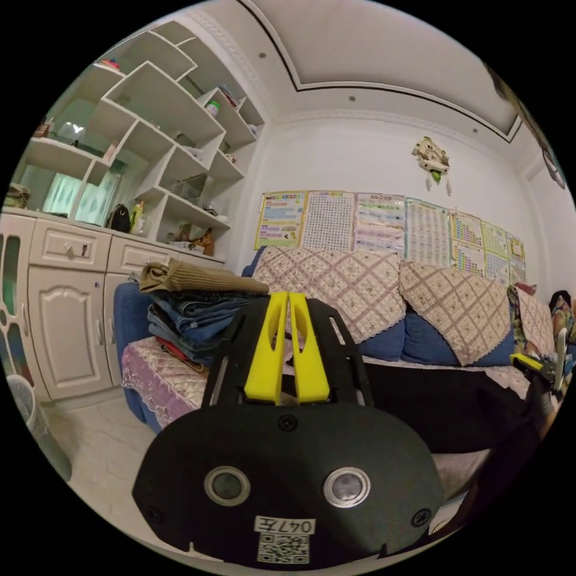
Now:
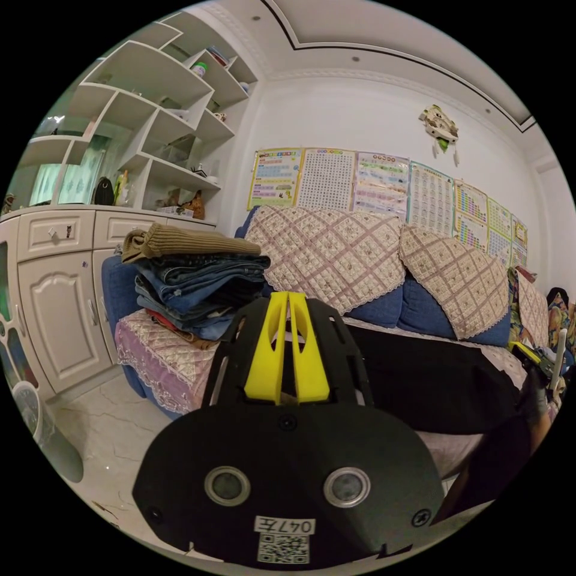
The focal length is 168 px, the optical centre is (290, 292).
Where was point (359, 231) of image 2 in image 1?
[360, 269]
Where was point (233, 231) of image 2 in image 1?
[241, 269]
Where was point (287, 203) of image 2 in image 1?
[292, 244]
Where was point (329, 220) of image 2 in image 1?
[332, 260]
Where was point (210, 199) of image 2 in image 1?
[220, 237]
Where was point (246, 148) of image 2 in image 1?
[254, 190]
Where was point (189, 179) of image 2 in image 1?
[201, 217]
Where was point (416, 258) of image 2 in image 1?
[416, 291]
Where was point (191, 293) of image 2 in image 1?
[206, 326]
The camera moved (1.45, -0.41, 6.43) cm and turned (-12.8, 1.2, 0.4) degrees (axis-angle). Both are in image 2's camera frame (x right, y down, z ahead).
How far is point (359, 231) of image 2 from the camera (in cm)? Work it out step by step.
Same point in image 1: (360, 269)
Lens distortion: too large to triangulate
Depth: about 133.7 cm
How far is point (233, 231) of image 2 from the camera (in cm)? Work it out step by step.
Same point in image 1: (241, 269)
Lens distortion: small
Corrected for the turn = (241, 269) rotated by (12.8, -1.2, -0.4) degrees = (234, 229)
Disparity in y = 229 - 231 = -2 px, too small to triangulate
Depth: about 233.2 cm
